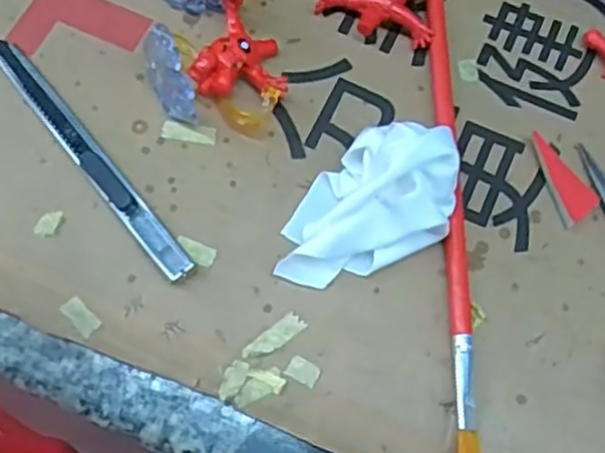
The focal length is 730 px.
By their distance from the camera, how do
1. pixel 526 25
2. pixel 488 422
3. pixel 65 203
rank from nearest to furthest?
1. pixel 488 422
2. pixel 65 203
3. pixel 526 25

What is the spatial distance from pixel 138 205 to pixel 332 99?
0.090 meters

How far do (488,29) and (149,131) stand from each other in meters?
0.151

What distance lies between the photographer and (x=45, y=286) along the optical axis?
268 mm

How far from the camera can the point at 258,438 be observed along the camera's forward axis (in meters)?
0.256

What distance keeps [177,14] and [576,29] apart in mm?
173

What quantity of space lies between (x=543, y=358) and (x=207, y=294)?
125 mm

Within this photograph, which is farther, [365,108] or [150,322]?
[365,108]

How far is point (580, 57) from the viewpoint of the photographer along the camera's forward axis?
0.308m

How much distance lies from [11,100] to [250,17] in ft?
0.337

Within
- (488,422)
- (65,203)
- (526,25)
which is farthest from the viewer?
(526,25)

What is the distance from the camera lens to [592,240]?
0.276 metres

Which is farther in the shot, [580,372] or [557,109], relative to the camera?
[557,109]

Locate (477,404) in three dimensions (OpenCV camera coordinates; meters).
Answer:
(0.061, 0.062, 0.251)

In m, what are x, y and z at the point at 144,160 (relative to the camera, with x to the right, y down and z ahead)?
(-0.061, -0.026, 0.285)

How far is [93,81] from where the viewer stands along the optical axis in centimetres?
29.8

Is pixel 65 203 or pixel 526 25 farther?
pixel 526 25

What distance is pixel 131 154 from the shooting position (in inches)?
11.24

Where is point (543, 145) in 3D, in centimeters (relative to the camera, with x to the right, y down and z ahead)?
(9.8, -3.3, 29.1)

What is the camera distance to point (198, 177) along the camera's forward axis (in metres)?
0.284

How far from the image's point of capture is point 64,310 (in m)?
0.264

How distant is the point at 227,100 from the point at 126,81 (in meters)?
0.042

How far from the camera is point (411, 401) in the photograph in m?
0.253
